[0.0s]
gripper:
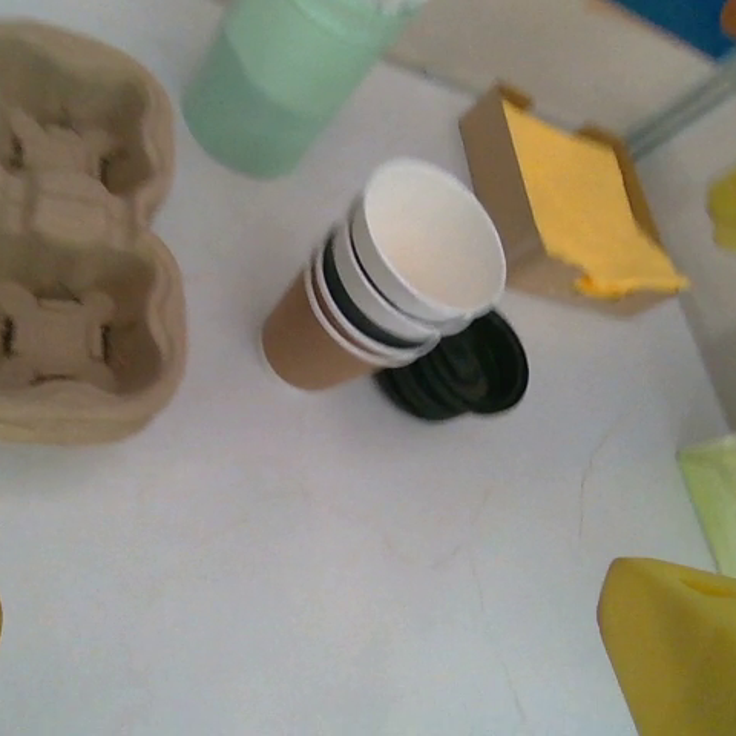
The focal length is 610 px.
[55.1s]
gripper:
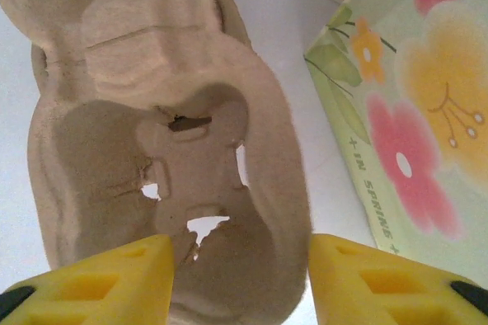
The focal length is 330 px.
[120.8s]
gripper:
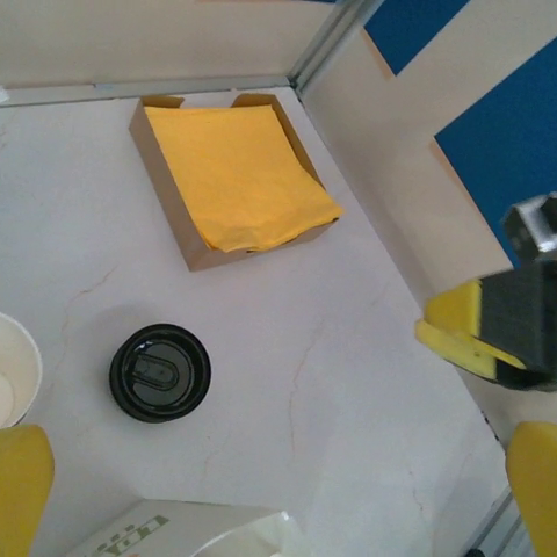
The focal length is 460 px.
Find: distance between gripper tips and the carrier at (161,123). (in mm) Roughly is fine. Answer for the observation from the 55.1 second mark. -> About 60 millimeters.
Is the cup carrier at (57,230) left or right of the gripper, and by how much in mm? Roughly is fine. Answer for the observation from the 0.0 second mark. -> 109 millimeters left to line up with the cup carrier at (57,230).
